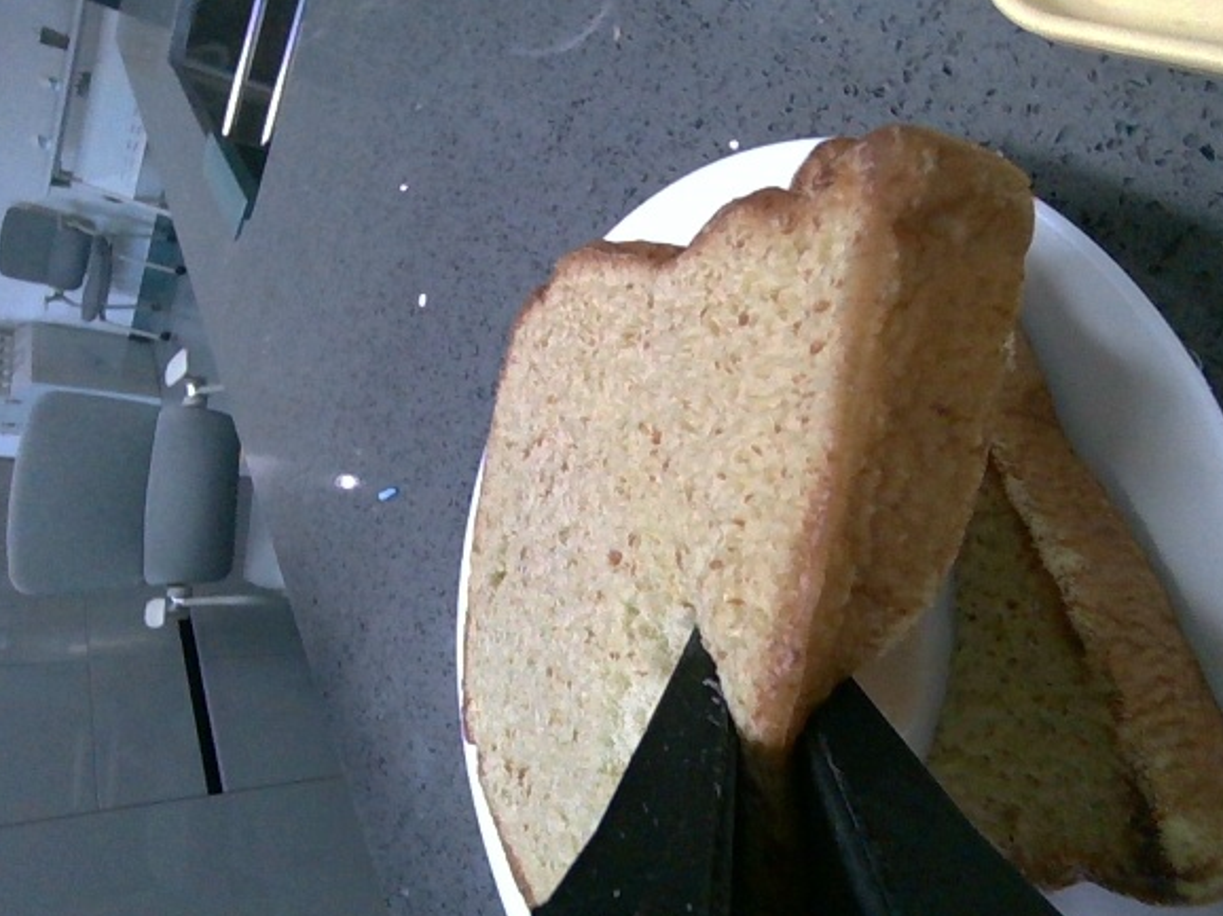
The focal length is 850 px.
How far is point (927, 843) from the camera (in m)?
0.065
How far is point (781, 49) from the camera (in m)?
0.214
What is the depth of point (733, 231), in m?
0.097
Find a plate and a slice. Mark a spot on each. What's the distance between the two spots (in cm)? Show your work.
Plate: pixel (1139, 411), depth ~ 10.9 cm
Slice: pixel (1084, 749), depth ~ 10.1 cm
Difference across the image ~ 4.3 cm
Depth difference = 10.9 - 10.1 = 0.8 cm
Total distance = sqrt(difference across the image**2 + depth difference**2) = sqrt(4.3**2 + 0.8**2) = 4.4 cm
